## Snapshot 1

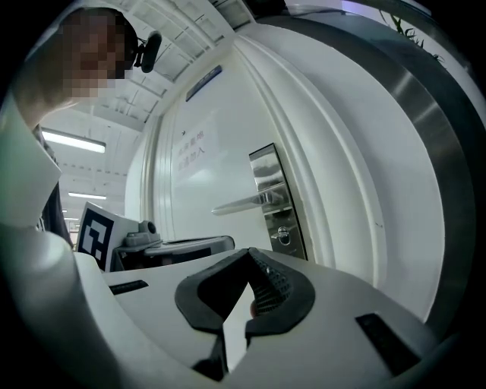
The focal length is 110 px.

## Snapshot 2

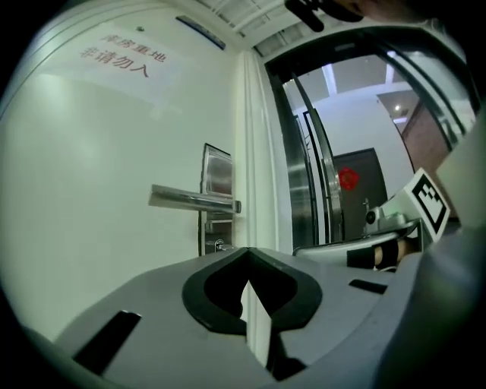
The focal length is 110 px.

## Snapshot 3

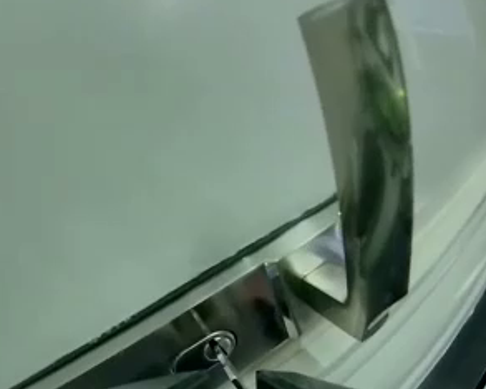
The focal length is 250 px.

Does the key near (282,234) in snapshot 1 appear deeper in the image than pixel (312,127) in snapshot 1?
yes

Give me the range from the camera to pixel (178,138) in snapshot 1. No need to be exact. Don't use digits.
twenty inches

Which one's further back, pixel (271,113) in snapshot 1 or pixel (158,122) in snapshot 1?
pixel (158,122) in snapshot 1

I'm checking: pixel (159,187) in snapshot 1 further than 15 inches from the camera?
yes

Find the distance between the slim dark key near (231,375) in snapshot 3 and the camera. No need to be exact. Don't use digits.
five inches

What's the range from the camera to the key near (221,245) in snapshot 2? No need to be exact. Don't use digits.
eight inches

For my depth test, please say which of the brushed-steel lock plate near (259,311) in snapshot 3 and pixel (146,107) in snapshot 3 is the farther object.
the brushed-steel lock plate near (259,311) in snapshot 3

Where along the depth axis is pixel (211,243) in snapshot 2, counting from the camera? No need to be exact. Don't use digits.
seven inches

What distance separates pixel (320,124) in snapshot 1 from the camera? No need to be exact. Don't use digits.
six inches

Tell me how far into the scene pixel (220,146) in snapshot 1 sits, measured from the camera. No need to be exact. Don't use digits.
thirteen inches

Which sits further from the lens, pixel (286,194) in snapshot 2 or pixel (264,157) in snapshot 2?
pixel (286,194) in snapshot 2

